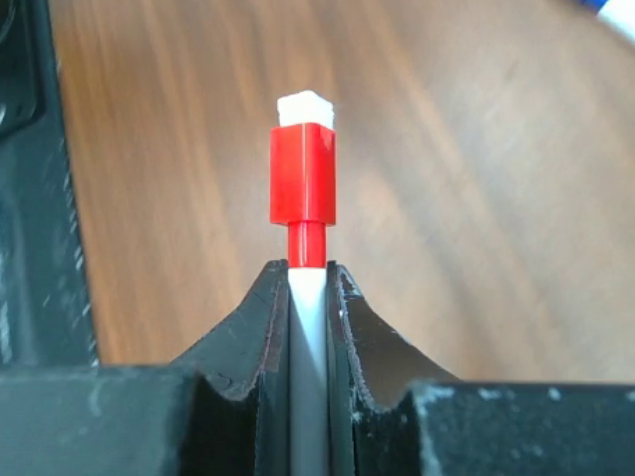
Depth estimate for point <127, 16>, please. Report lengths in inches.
15.2 in
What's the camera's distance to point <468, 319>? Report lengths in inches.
10.5 in
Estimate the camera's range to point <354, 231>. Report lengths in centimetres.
29.5 cm
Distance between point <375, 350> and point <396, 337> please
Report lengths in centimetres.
0.9 cm
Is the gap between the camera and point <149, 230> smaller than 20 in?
Yes
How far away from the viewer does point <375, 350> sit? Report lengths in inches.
3.4 in
